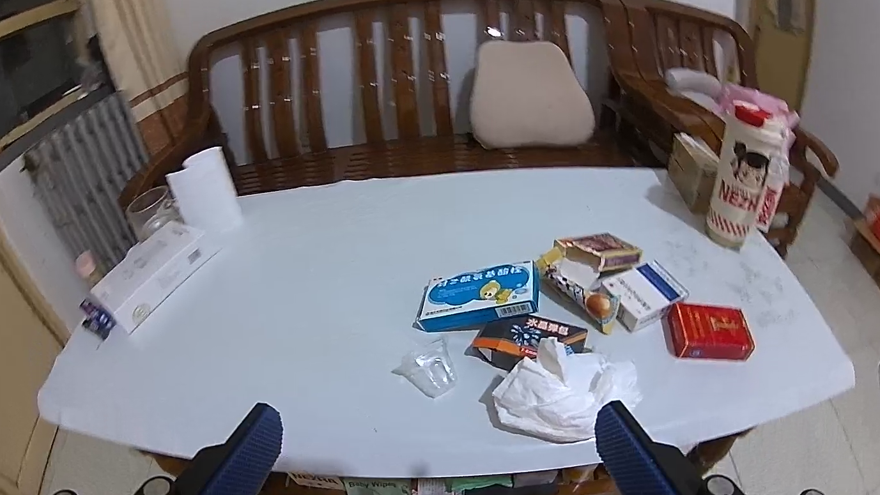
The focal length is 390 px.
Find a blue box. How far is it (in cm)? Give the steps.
Location: (478, 295)
Edges: (417, 311), (539, 285)
Size in pixels = sqrt((539 - 417)**2 + (311 - 285)**2) = 125 px
Physical size ~ 11.9 cm
Distance = focal length * physical size / size in pixels = 390 * 11.9 / 125 = 37.1 cm
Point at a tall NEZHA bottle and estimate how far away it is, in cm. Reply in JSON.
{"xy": [742, 179], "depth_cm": 36.1}
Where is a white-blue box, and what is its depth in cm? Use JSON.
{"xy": [643, 293], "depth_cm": 36.2}
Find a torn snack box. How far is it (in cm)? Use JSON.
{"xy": [581, 274], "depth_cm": 40.2}
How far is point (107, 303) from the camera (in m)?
0.391
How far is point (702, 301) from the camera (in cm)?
37.0
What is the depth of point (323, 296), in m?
0.431
